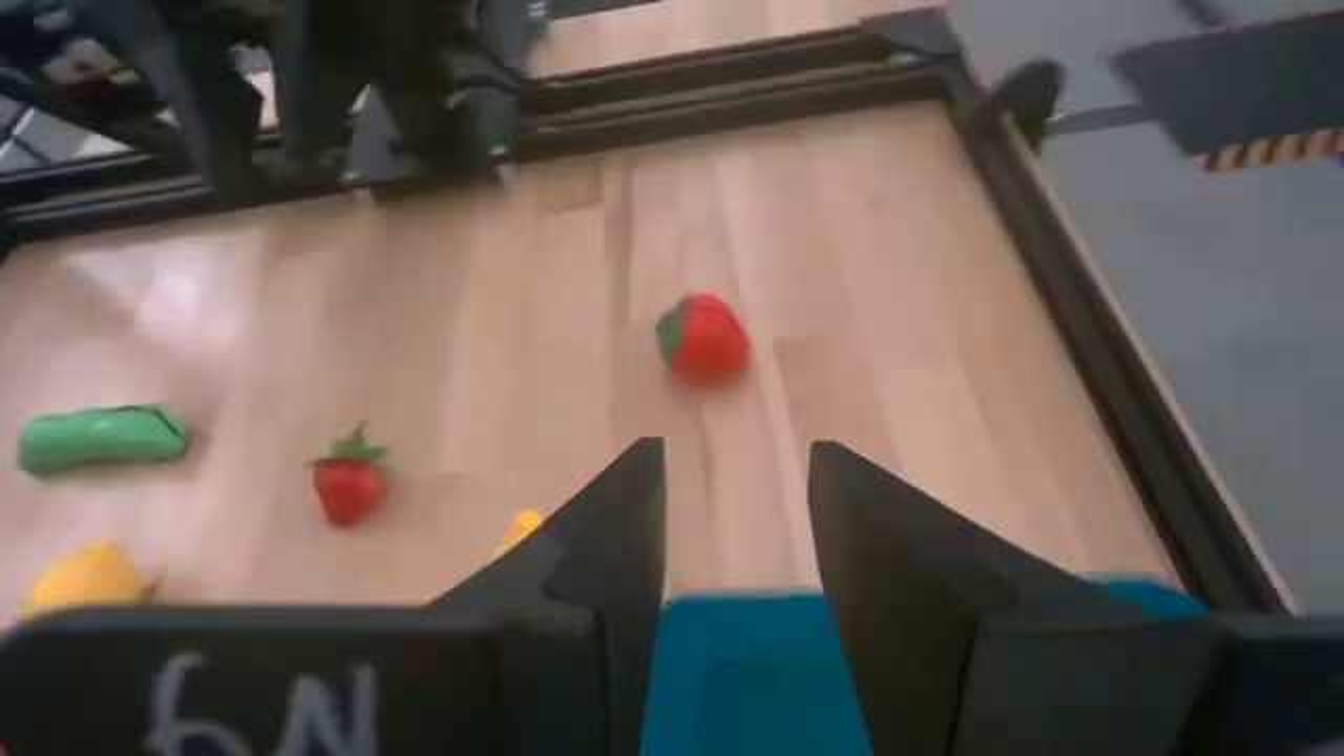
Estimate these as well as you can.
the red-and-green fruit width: 43 mm
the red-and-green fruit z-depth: 345 mm
